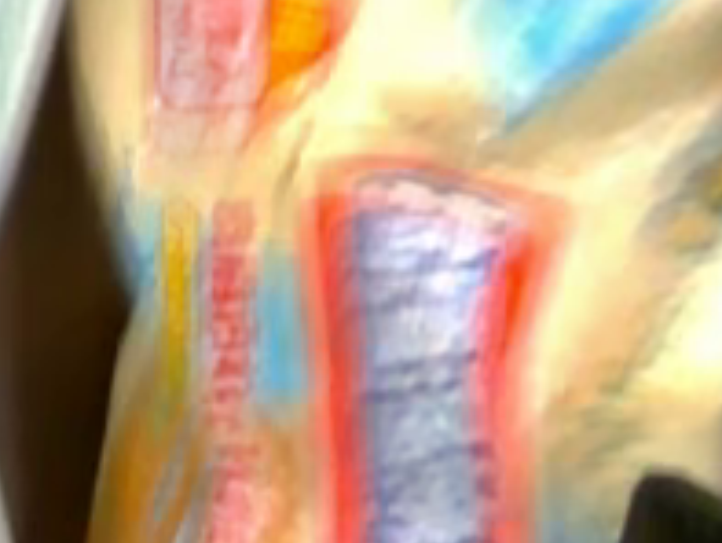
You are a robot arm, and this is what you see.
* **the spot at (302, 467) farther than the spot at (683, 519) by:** 85 millimeters
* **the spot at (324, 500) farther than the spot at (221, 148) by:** 27 millimeters
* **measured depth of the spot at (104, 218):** 182 millimeters
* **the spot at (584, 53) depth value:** 173 millimeters
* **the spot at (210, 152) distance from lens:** 159 millimeters
